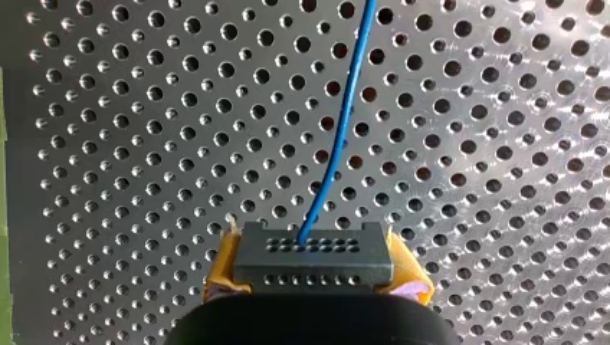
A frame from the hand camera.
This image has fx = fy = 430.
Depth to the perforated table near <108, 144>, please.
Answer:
roughly 26.4 cm
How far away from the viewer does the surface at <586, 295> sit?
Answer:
roughly 27.5 cm
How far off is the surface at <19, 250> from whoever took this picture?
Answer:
roughly 29.8 cm
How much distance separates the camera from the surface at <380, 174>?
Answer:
roughly 25.5 cm
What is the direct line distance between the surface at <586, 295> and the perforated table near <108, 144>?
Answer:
roughly 31.2 cm
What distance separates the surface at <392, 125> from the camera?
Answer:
roughly 24.4 cm
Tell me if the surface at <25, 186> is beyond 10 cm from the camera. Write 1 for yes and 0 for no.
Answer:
1
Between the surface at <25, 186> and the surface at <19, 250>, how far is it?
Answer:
roughly 5.1 cm
